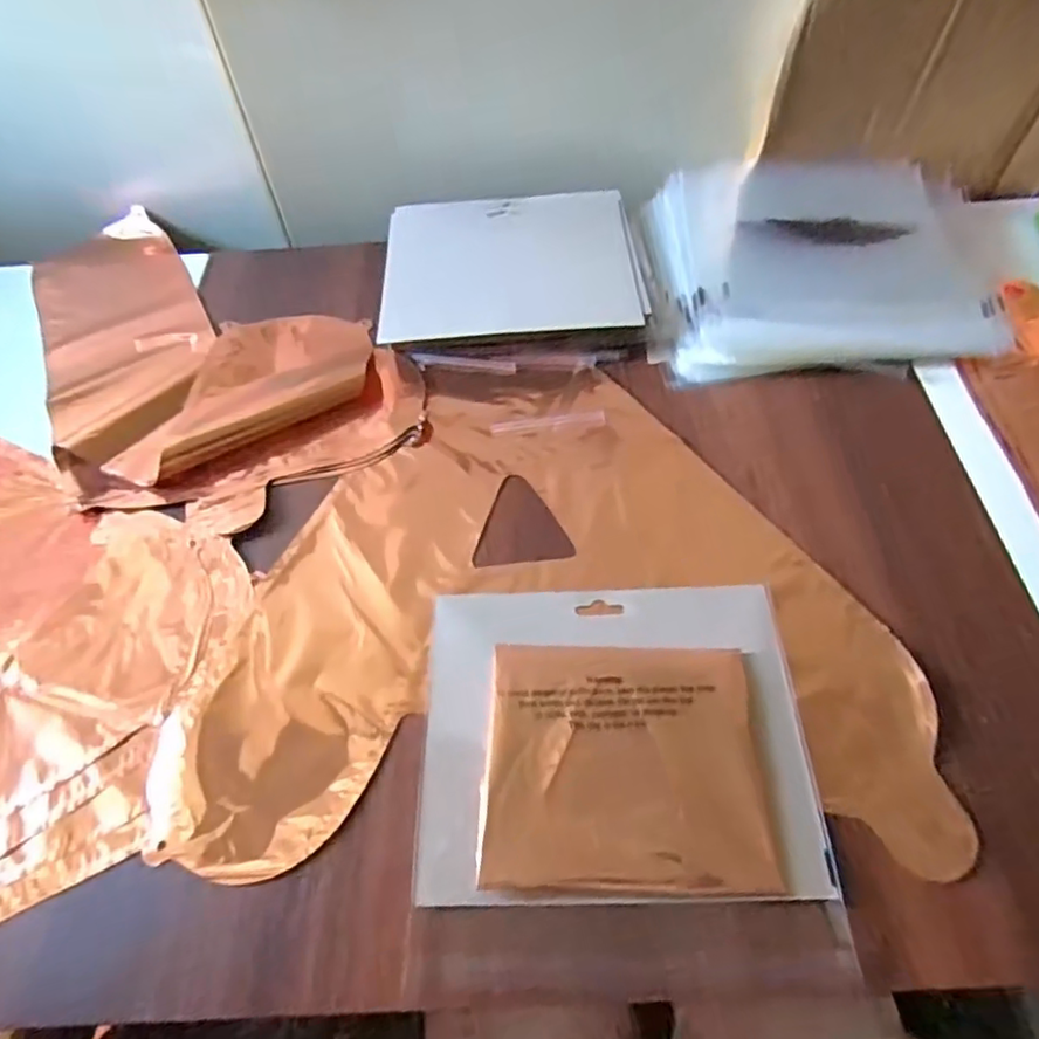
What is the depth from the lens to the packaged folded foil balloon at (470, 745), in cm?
35.9
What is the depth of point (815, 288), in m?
0.55
